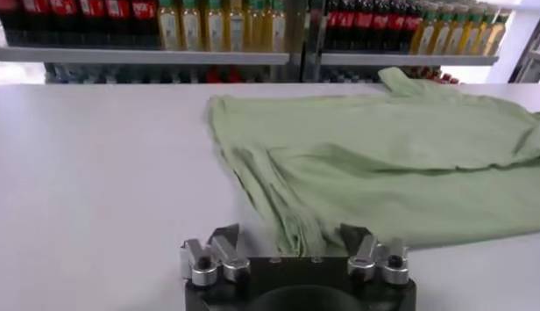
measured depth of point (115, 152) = 315 mm
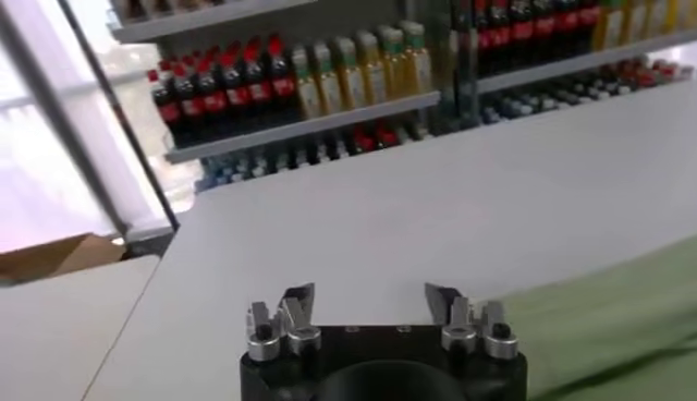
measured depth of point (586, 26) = 1120 mm
